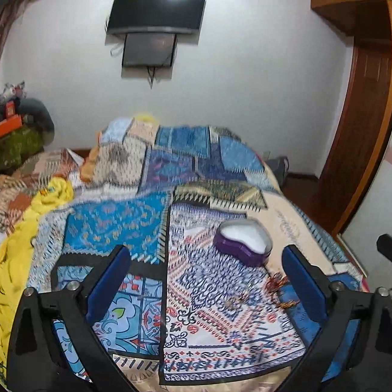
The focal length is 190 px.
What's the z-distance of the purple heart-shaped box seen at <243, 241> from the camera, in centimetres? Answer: I'd estimate 30 cm.
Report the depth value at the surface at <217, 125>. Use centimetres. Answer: That's 157 cm.
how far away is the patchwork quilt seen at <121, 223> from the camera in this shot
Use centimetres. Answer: About 34 cm.
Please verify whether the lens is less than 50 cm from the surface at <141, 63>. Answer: No
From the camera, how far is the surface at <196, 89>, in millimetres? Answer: I'd estimate 1361 mm.
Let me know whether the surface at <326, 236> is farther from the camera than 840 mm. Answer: No
